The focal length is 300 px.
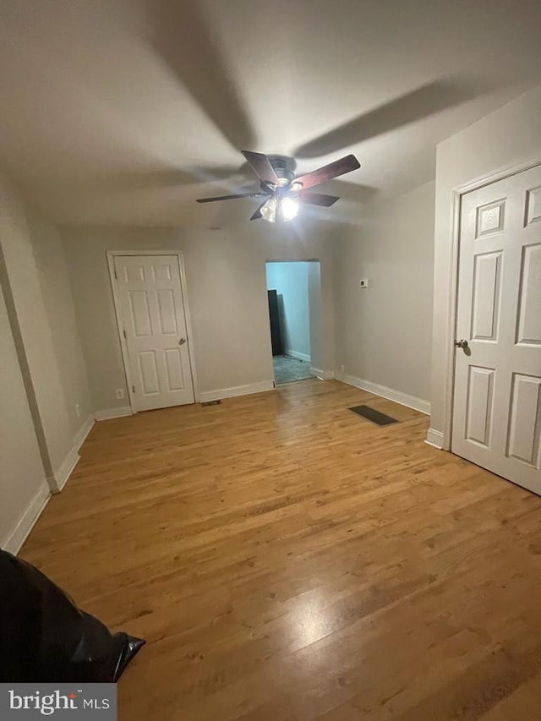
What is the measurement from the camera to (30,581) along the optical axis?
3.09ft

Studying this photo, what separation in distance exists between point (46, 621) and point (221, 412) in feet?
9.66

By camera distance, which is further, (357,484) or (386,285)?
(386,285)

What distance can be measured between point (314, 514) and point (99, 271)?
366cm

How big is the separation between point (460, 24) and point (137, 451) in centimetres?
357

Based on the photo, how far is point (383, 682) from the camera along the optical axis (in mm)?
1076

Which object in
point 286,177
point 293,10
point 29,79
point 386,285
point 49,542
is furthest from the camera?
point 386,285

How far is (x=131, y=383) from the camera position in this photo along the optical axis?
13.3 feet

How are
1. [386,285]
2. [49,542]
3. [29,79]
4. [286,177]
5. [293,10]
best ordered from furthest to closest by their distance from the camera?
[386,285] > [286,177] > [49,542] > [29,79] > [293,10]

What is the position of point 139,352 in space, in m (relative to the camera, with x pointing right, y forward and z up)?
(-1.75, 4.03, 0.11)

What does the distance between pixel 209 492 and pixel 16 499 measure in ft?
3.93

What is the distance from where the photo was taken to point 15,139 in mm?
1828

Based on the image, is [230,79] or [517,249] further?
[517,249]

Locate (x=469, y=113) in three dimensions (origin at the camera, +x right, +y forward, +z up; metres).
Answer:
(1.27, 1.92, 1.58)

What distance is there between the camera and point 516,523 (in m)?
1.76

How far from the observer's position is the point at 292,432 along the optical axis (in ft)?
10.3

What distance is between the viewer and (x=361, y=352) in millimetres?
4406

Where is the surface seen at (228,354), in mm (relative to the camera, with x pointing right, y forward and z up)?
(-617, 4430, 87)

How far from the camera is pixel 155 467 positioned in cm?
264

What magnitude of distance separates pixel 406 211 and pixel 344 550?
3355 mm

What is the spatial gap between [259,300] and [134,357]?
1912mm

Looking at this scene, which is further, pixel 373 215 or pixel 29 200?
pixel 373 215

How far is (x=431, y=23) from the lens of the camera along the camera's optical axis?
1.26 metres
